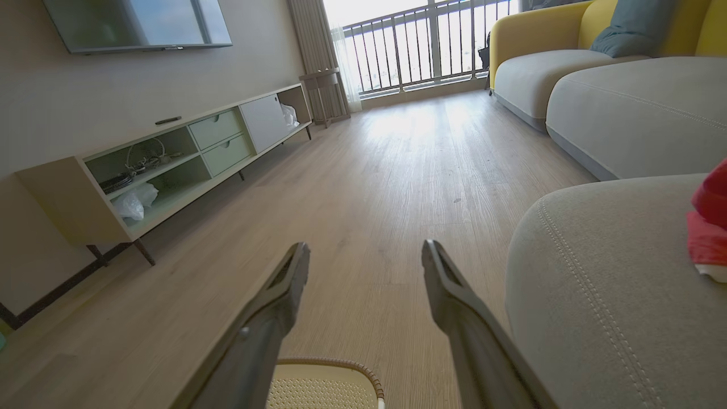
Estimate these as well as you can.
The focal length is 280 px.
Q: Find the difference in distance from the camera, the balcony railing seen at [431, 45] versus the long low cabinet seen at [171, 165].
A: 192 cm
Q: Please report the distance between the lens and the seat seen at [602, 272].
A: 27 cm
Q: Which lies at the greater depth: the surface at [266, 156] or the surface at [134, 195]?
A: the surface at [266, 156]
Q: Nearer to camera: the surface at [369, 16], or the surface at [562, 165]?
A: the surface at [562, 165]
Q: distance camera the surface at [252, 129]
A: 181 cm
